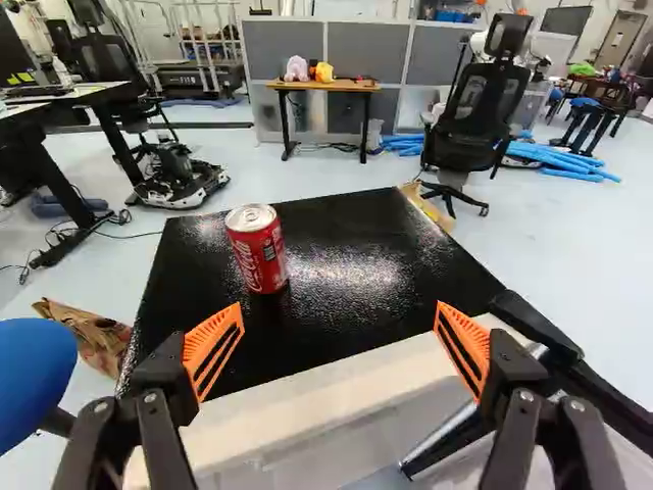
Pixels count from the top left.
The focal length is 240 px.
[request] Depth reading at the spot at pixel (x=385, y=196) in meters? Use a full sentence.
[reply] The range from the camera to the spot at pixel (x=385, y=196) is 0.5 meters.
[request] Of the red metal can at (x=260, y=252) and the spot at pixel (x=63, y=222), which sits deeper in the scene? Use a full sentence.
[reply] Given the red metal can at (x=260, y=252) and the spot at pixel (x=63, y=222), the farther one from the lens is the spot at pixel (x=63, y=222).
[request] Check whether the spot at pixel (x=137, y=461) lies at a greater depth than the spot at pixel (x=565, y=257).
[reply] No
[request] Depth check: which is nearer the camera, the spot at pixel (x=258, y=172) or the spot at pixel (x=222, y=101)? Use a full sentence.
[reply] Looking at the spot at pixel (x=258, y=172) and the spot at pixel (x=222, y=101), the camera sits closer to the spot at pixel (x=258, y=172).
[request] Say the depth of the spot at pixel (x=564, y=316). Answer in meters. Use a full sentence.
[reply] The range from the camera to the spot at pixel (x=564, y=316) is 1.3 meters.
